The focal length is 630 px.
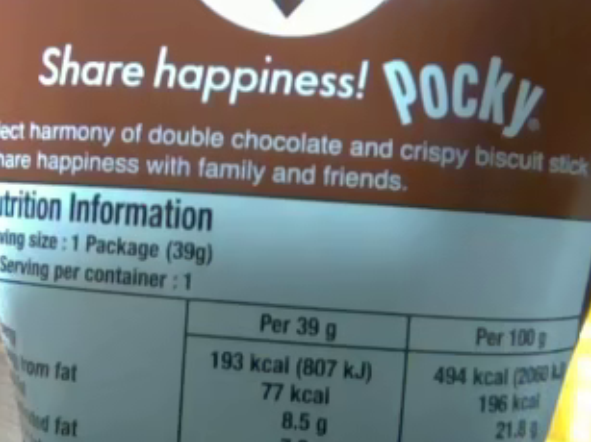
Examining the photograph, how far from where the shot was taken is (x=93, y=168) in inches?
2.40

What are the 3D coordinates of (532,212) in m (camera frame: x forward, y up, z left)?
(0.063, 0.001, -0.024)

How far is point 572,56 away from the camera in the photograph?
62 millimetres

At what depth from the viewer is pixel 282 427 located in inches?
2.46

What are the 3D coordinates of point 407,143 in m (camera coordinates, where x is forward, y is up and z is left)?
(0.061, 0.007, -0.011)

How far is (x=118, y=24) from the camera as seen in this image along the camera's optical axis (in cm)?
6.0

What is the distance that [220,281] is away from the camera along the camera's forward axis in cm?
6.2

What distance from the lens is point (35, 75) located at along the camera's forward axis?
6.1 centimetres

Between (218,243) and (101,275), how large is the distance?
0.48 inches

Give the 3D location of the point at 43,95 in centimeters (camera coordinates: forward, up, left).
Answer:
(6.1, 1.2, 2.5)

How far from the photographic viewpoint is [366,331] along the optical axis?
6.2 centimetres

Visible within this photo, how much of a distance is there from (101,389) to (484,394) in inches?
1.52

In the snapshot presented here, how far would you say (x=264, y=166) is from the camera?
0.061 meters

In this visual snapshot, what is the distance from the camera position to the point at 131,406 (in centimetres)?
6.3
